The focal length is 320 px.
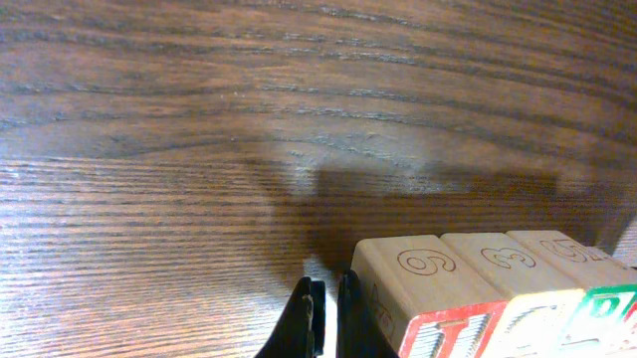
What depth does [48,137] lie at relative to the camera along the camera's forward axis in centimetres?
6.3

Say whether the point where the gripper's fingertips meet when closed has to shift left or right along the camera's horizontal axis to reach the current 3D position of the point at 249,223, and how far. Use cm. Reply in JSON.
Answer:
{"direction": "left", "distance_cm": 1.7}

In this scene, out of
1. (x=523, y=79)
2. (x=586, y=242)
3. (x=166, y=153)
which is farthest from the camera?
(x=586, y=242)

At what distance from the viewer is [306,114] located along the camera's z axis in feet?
0.254

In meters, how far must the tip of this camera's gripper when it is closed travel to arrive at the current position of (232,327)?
0.028

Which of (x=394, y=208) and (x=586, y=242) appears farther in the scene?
(x=586, y=242)

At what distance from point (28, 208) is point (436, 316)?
0.093 m

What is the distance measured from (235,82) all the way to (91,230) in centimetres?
4.7

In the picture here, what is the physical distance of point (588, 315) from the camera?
99 millimetres

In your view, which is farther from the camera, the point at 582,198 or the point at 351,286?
the point at 582,198

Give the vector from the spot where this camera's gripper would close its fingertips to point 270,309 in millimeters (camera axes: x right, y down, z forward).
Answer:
(-14, 6, 4)

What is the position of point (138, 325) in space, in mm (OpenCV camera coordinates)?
(-49, 40, 87)

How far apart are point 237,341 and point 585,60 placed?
138 mm

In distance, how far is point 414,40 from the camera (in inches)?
3.08

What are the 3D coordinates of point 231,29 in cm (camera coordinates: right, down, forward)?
(-1.8, -3.0, 6.5)

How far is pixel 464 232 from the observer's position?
11.2 centimetres

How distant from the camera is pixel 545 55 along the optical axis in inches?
3.63

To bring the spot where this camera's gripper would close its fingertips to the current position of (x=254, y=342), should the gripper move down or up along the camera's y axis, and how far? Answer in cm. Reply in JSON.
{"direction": "down", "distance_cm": 1.9}

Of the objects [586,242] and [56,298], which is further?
[586,242]

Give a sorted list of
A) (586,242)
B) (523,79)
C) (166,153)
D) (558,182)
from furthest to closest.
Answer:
1. (586,242)
2. (558,182)
3. (523,79)
4. (166,153)

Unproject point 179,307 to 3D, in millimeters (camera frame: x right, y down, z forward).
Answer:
(-38, 35, 89)

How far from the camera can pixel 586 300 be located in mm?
95

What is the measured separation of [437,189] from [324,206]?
3.7 cm

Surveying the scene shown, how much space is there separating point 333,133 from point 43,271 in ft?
0.246

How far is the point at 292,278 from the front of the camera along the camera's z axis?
0.318 ft

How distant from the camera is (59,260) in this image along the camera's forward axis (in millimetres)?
73

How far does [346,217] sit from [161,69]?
5.9 centimetres
